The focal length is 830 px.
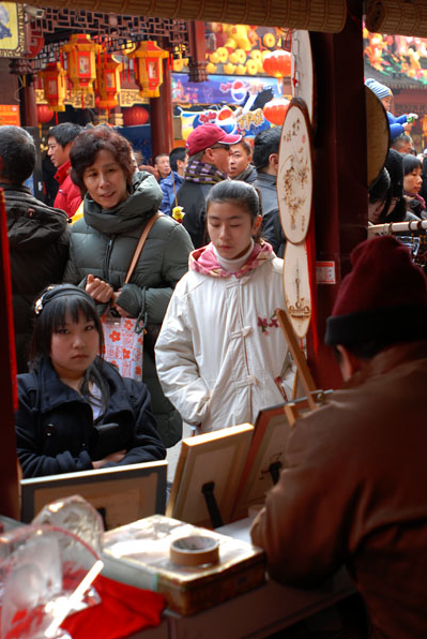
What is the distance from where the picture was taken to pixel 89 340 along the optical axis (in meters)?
2.14

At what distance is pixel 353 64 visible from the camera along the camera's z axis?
2.47 metres

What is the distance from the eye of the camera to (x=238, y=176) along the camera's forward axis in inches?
176

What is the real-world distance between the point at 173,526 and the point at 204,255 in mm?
1223

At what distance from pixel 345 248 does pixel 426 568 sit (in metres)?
1.36

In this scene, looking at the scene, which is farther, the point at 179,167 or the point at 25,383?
the point at 179,167

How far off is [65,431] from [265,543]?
30.7 inches

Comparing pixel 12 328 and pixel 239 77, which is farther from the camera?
pixel 239 77

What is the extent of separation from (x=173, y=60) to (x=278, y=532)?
10.3 m

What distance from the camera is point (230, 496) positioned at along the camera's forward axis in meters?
1.80

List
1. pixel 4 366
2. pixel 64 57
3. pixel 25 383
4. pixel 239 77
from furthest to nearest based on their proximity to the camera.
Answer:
pixel 239 77 → pixel 64 57 → pixel 25 383 → pixel 4 366

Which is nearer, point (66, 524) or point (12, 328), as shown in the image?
point (66, 524)

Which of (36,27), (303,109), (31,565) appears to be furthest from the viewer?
(36,27)

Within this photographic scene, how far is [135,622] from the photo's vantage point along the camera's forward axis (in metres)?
1.32

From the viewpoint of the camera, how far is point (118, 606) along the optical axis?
4.51ft

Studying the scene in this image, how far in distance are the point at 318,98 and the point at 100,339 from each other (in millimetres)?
983

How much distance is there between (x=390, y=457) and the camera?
50.4 inches

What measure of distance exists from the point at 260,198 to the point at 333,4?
1576 millimetres

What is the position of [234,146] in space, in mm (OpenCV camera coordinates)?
(115, -925, 4424)

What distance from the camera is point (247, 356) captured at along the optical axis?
251 centimetres

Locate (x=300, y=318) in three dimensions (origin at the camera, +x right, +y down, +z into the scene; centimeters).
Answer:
(27, 0, 256)

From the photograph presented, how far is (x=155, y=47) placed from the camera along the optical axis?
837cm

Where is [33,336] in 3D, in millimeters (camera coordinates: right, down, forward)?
(-468, 43, 2158)
